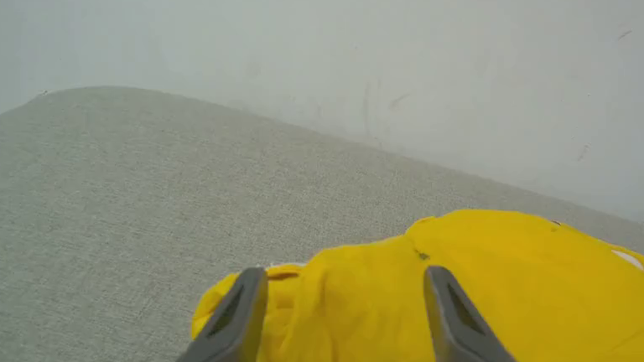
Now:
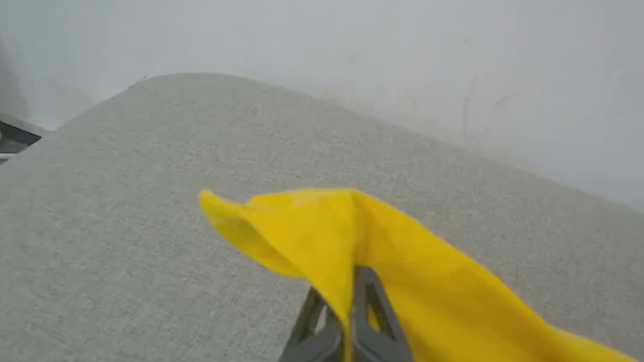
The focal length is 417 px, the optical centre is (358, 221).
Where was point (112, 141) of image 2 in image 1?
[0, 141]
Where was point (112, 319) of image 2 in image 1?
out of view
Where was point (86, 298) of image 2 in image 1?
out of view
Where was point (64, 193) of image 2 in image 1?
out of view
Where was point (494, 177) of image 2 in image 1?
[378, 157]
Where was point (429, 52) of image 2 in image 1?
[325, 57]
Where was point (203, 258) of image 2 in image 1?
[78, 230]
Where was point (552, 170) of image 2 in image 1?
[450, 159]
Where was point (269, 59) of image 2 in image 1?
[178, 73]
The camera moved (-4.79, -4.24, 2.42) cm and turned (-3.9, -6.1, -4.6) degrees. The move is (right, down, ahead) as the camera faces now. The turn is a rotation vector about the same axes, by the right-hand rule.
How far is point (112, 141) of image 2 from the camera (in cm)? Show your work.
In image 1: (0, 141)
Lens distortion: too large to triangulate
Estimated depth ≈ 29.5 cm
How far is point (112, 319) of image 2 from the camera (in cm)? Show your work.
In image 1: out of view, so can't triangulate
Estimated depth ≈ 19.1 cm
